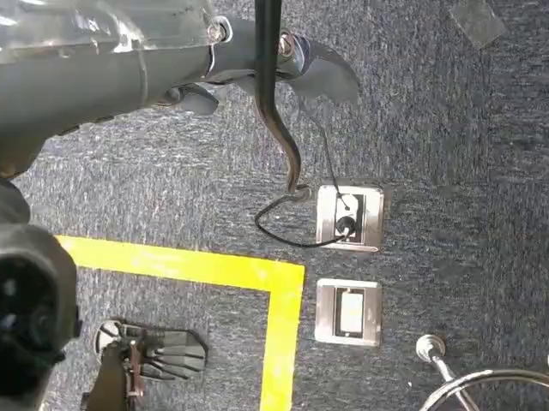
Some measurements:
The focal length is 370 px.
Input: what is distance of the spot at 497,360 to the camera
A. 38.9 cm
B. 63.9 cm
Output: B.
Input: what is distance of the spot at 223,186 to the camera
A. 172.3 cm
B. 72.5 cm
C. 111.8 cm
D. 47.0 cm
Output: B.
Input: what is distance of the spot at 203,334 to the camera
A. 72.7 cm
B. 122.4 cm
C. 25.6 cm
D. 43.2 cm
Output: A.
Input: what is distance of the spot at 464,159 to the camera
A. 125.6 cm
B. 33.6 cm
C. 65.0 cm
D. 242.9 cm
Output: C.
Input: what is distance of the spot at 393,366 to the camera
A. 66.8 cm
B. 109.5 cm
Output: A.
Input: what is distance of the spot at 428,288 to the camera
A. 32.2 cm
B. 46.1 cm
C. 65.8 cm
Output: C.
